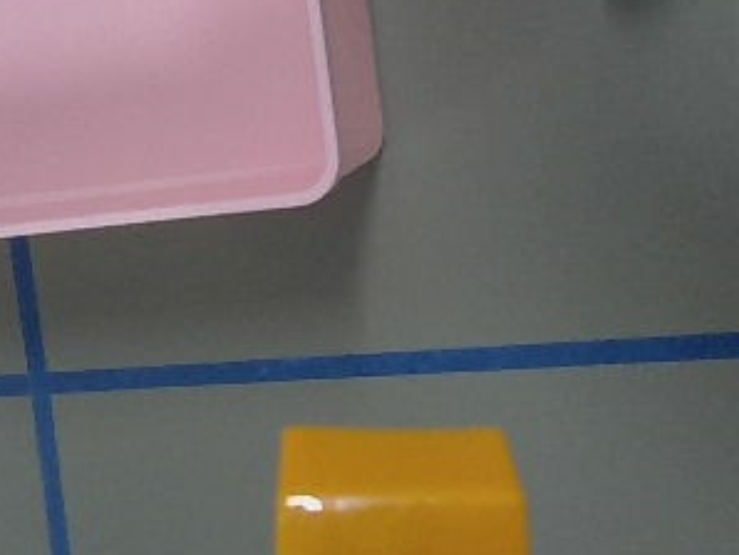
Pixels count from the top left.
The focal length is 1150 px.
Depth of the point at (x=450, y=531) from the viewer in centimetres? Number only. 13.9
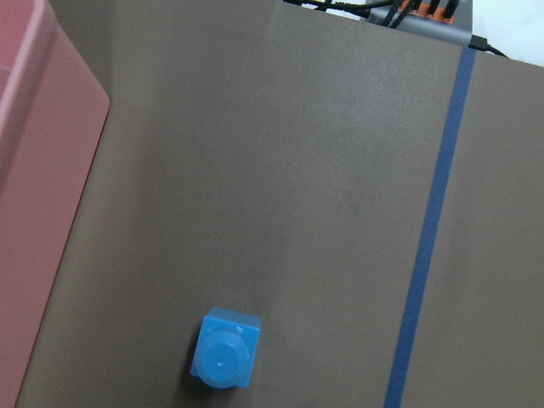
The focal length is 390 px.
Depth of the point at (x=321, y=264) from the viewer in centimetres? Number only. 25.4
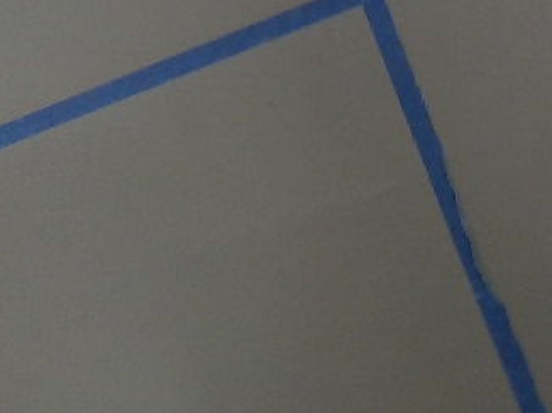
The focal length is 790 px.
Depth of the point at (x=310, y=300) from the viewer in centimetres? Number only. 33.5
